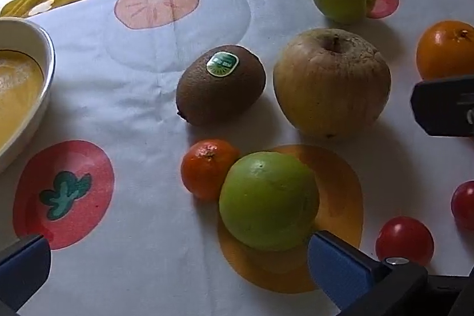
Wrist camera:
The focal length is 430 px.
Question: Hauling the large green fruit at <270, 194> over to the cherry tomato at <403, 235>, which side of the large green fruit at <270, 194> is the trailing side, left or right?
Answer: left

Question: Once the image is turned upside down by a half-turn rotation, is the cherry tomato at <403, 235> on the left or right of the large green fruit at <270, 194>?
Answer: left

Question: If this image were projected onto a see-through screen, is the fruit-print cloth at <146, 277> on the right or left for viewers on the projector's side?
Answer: left

